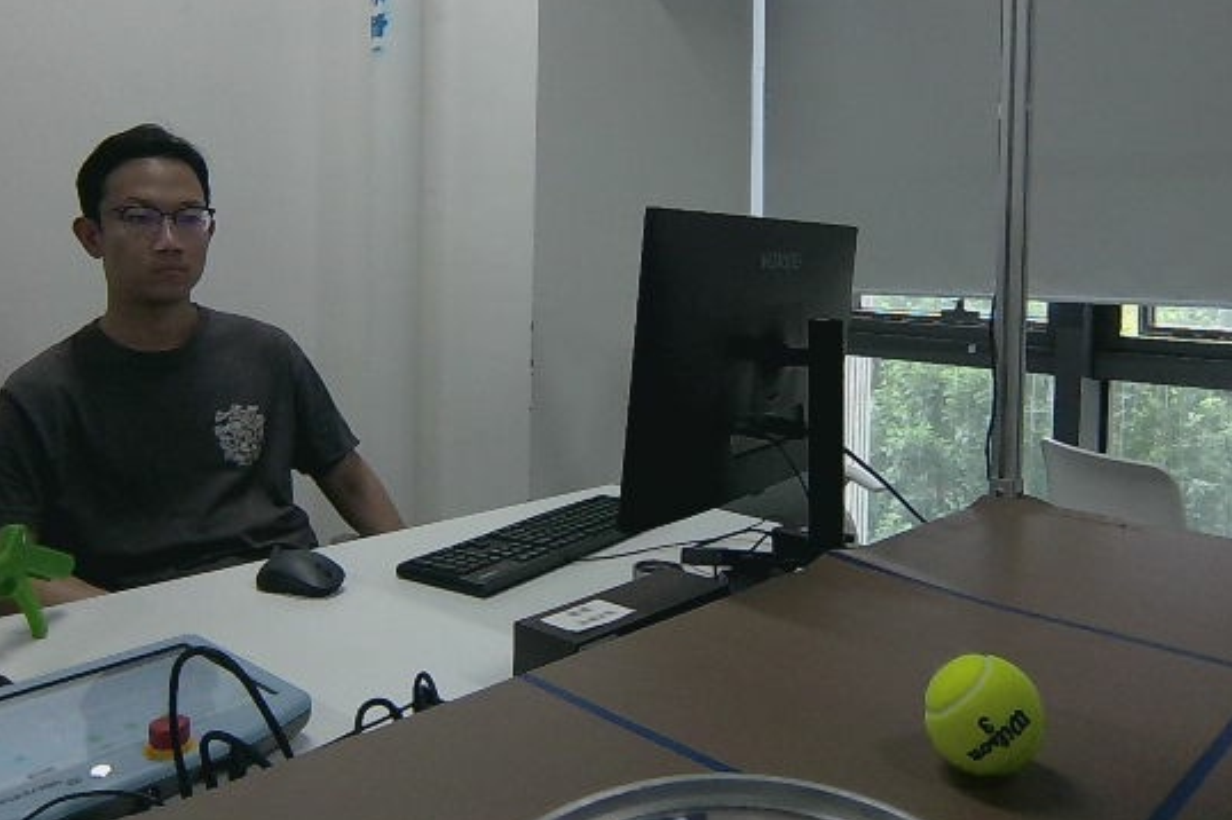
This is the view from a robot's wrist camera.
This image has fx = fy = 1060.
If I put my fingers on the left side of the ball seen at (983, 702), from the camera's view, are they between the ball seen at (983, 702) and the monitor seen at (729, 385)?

yes

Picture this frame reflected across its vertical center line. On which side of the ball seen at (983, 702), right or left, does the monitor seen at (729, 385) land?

right

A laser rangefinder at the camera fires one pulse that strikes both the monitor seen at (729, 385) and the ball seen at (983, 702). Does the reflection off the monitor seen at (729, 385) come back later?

yes

